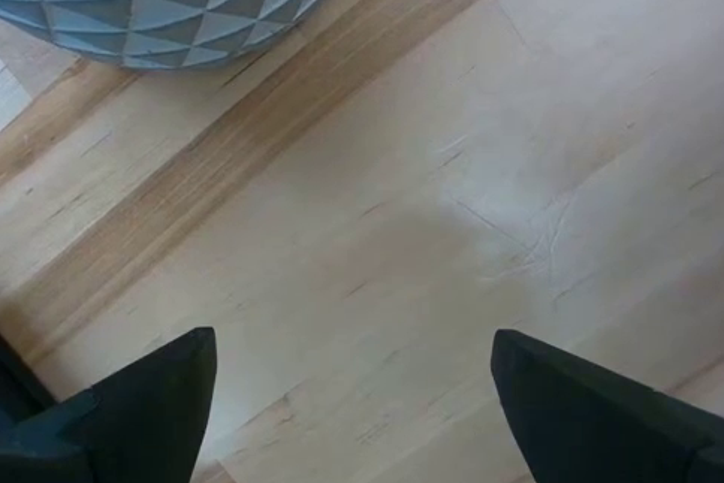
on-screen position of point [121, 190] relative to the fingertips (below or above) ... above
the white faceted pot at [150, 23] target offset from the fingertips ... left: 1.8 inches, then up: 2.7 inches, then forward: 0.8 inches
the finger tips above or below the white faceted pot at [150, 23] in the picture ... below
